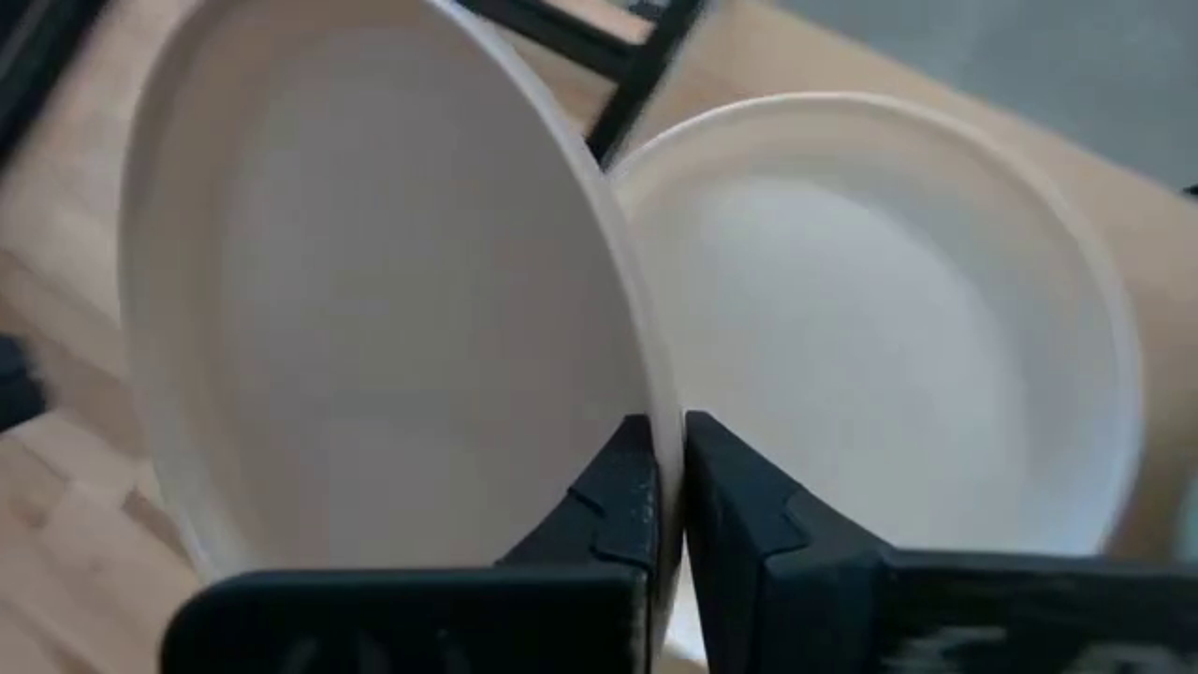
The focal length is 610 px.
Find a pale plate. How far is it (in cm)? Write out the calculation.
Pixel: (888, 291)
Edge pixels: (646, 148), (1133, 471)
Size in the image = √((1133 - 646)² + (471 - 148)²) = 584 px
True size ≈ 18.9 cm
Distance = focal length · true size / size in the image = 610 · 18.9 / 584 = 19.7 cm
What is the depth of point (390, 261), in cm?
14.4
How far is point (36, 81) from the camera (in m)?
0.436
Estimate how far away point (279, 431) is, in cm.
17.4
